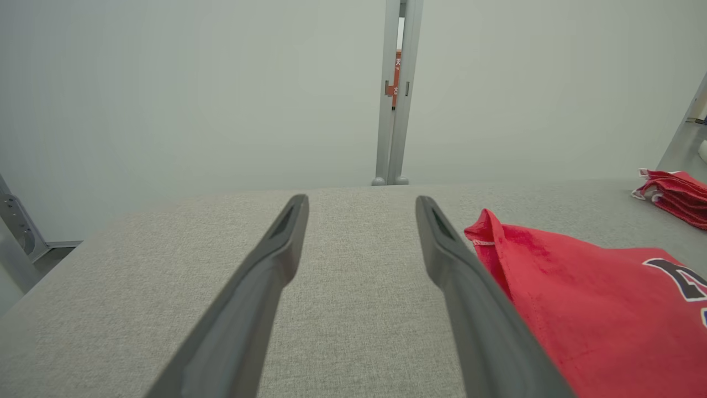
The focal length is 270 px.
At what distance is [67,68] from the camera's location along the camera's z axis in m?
0.55

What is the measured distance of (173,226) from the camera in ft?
1.15

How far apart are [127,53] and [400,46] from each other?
60.5 centimetres

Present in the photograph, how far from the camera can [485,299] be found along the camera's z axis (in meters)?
0.07

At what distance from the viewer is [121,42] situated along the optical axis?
0.55 metres

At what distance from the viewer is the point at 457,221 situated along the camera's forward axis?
35.5 cm

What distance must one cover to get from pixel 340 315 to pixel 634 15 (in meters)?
1.02

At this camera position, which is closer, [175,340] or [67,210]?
[175,340]

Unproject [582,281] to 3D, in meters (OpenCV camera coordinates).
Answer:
(0.177, 0.071, 0.199)

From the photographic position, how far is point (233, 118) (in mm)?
651

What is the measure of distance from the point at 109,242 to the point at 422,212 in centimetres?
41.1

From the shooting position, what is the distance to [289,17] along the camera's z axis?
56.8 centimetres

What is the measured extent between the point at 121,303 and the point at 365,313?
229 millimetres

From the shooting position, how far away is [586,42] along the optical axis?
0.67 m

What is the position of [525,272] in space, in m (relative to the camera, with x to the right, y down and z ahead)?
(0.134, 0.065, 0.204)

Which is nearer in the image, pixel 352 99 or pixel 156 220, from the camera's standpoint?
pixel 156 220

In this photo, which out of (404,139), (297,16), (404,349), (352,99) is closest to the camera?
(404,349)
